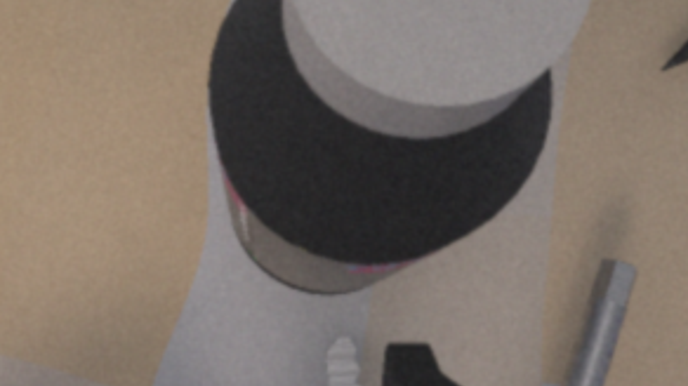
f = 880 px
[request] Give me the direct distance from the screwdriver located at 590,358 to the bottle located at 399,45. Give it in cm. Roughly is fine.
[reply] 14
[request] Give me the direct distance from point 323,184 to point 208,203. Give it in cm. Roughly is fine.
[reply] 11
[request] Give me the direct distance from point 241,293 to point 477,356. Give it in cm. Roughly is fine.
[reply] 6
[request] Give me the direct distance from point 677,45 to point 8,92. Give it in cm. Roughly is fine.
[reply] 18
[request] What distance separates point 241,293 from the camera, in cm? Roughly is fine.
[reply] 22
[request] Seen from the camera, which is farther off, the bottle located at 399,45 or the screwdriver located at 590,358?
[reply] screwdriver
